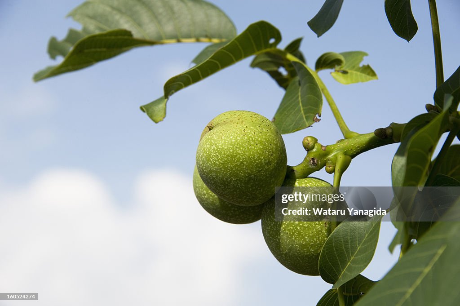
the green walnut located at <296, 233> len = 4.4 cm
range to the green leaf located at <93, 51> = 35.6 cm
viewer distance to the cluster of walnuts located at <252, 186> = 31.7 cm
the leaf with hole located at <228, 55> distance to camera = 35.8 cm
